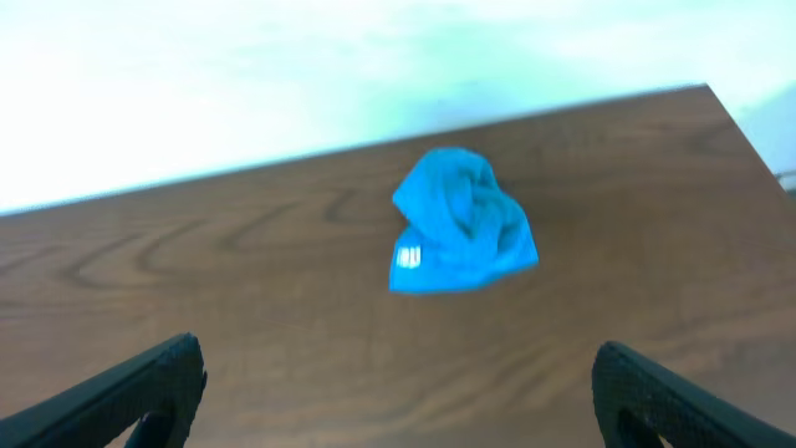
Would the small white tag @ (x=407, y=253) be too far away for the gripper fingertips to reach if they can move at most 20 inches in a straight line? Write 1 for yes and 0 for no.

0

Looking at this photo, which direction (right or left) should the gripper shift to line up with the blue terry @ (x=465, y=244)?

right

Picture the gripper moving 6 inches forward the way it points: would its fingertips end up past the blue terry @ (x=465, y=244)? Write 1 for yes and 0 for no.

0

